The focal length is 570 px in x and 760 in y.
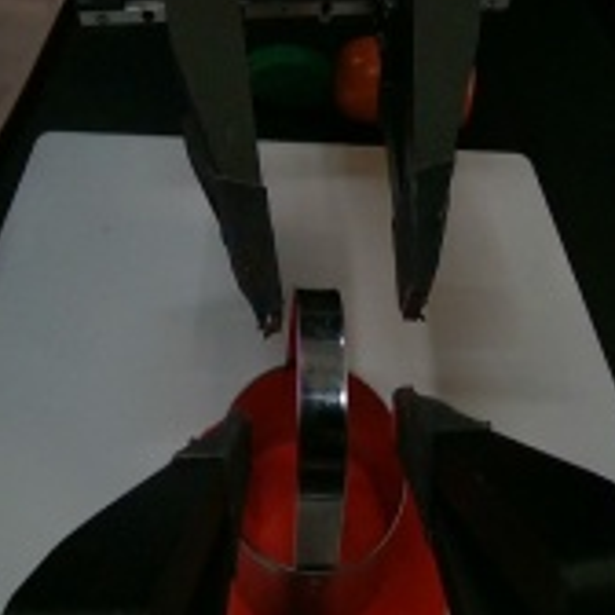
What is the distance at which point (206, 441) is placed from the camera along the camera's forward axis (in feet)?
0.40

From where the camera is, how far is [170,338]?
0.23 metres

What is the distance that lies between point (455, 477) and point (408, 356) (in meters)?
0.13

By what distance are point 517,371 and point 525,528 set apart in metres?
0.16

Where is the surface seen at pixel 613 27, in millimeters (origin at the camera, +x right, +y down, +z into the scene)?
(232, -159, 432)

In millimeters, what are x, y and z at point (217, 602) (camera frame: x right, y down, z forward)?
(-18, 44, 113)

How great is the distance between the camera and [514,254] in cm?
27.5

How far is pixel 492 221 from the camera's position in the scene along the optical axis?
28.8cm

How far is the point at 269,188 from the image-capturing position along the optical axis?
0.29m

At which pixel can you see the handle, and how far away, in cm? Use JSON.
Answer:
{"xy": [320, 411], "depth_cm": 12.1}

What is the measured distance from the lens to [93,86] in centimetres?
33.7

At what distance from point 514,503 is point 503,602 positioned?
3.1cm

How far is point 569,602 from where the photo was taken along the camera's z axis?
70mm

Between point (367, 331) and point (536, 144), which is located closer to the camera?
point (367, 331)

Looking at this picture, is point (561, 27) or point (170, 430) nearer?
point (170, 430)

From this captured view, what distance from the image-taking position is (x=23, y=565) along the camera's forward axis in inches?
7.07

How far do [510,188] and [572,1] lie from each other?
225 mm

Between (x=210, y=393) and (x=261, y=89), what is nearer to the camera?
(x=210, y=393)
